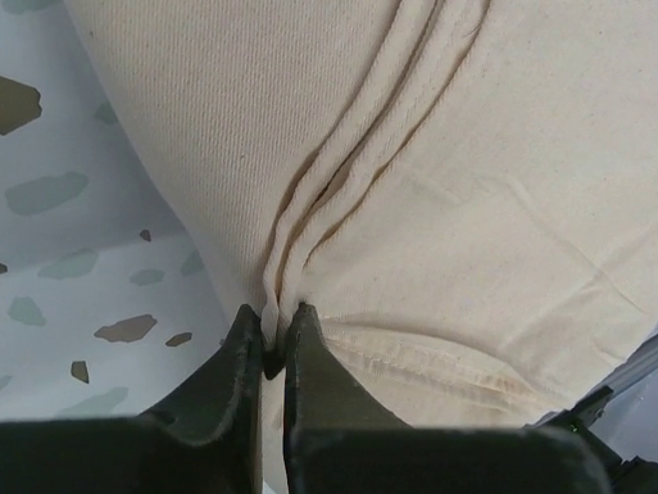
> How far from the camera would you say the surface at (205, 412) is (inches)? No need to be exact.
approximately 3 inches
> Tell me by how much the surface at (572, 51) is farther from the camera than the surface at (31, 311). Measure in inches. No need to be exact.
approximately 2 inches
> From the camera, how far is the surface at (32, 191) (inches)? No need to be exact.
approximately 5 inches
